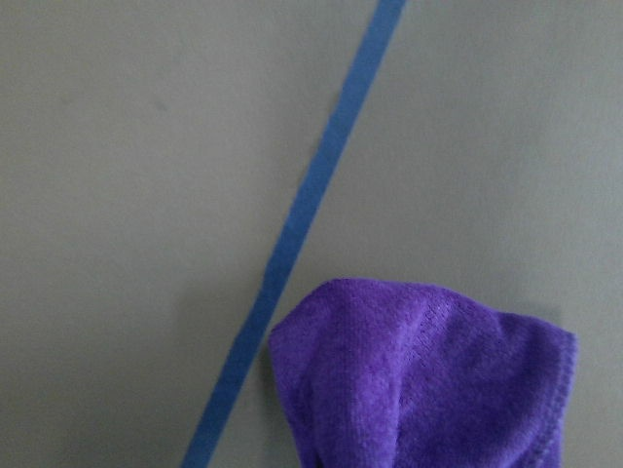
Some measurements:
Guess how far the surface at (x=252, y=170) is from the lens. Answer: 7.0 in.
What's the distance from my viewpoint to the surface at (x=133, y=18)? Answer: 6.5 in.
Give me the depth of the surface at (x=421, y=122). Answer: 7.2 in.
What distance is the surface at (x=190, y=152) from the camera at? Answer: 6.8 in.
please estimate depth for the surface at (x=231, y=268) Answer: 7.1 in.
